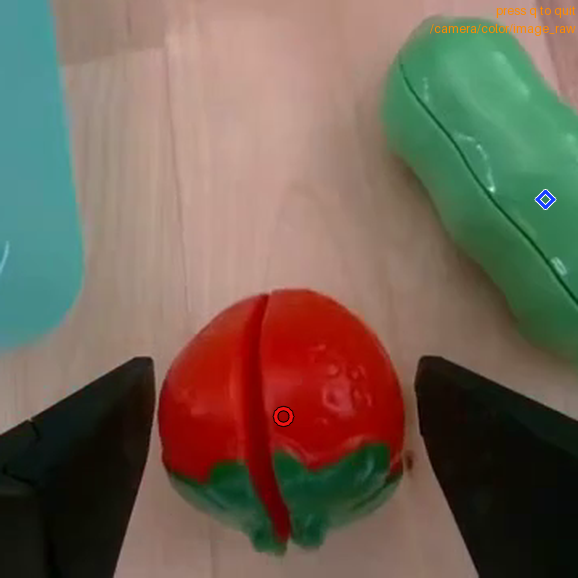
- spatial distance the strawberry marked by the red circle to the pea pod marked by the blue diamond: 0.06m.
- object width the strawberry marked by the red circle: 0.04m.
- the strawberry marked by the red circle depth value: 0.08m.
